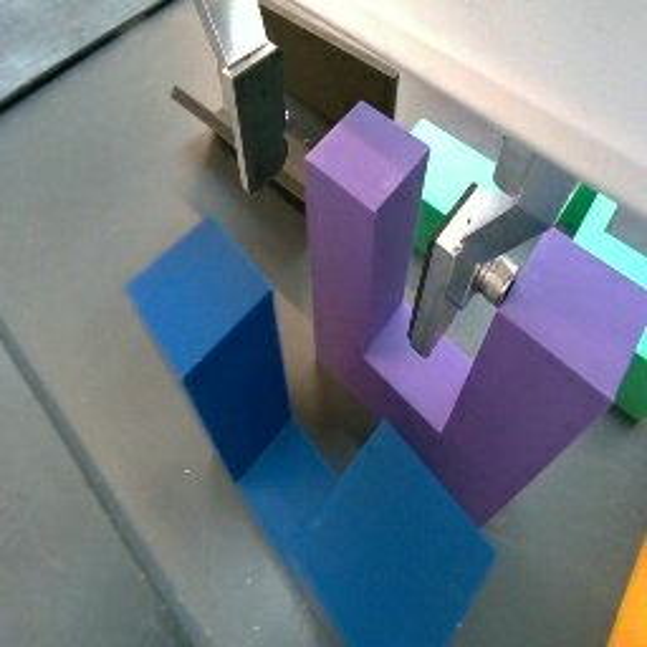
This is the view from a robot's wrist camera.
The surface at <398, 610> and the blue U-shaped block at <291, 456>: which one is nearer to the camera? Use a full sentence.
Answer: Of the surface at <398, 610> and the blue U-shaped block at <291, 456>, the camera is closer to the surface at <398, 610>.
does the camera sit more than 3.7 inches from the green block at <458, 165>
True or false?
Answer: true
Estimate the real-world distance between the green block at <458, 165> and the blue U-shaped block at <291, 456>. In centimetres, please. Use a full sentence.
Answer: A string stretched from the green block at <458, 165> to the blue U-shaped block at <291, 456> would measure 15.9 centimetres.
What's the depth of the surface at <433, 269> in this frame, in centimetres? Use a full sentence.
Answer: Relative to the camera, the surface at <433, 269> sits at a depth of 10.8 centimetres.
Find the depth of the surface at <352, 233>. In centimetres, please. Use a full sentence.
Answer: The surface at <352, 233> lies at roughly 13.9 centimetres from the camera.
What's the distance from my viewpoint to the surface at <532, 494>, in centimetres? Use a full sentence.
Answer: The range from the camera to the surface at <532, 494> is 18.0 centimetres.
